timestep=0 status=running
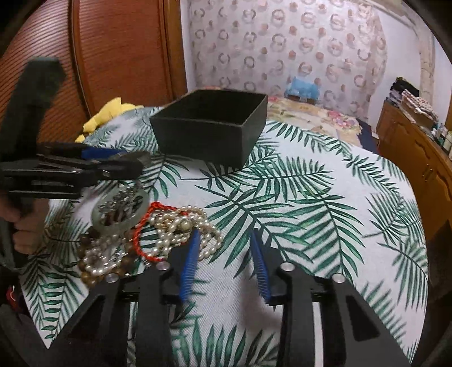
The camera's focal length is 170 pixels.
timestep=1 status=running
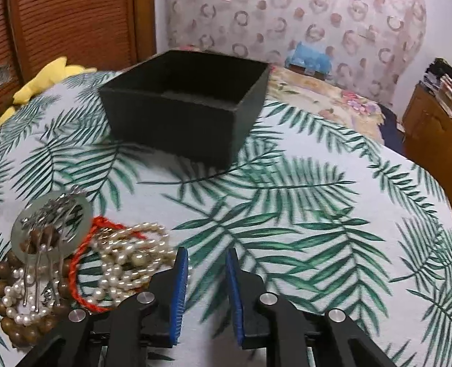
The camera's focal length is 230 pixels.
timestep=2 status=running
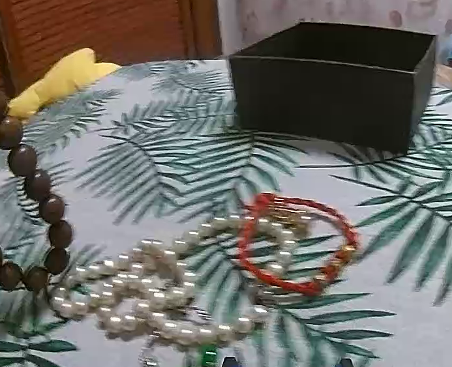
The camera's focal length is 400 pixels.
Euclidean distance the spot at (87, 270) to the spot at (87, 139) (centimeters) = 18.1
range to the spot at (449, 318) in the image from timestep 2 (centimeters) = 13.6
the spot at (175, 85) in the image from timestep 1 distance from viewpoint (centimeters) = 27.0
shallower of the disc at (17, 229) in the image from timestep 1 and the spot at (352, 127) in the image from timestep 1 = disc at (17, 229) in the image from timestep 1
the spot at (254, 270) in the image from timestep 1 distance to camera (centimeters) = 13.0
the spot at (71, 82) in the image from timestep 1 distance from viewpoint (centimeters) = 32.7
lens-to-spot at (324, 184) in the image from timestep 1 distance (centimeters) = 18.3
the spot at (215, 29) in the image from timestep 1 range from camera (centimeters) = 173.6
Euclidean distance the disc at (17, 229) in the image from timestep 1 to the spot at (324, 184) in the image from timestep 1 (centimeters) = 25.1
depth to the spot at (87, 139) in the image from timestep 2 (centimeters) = 34.7
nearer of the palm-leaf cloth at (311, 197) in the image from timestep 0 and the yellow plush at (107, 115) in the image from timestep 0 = palm-leaf cloth
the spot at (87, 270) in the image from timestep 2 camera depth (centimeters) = 19.6
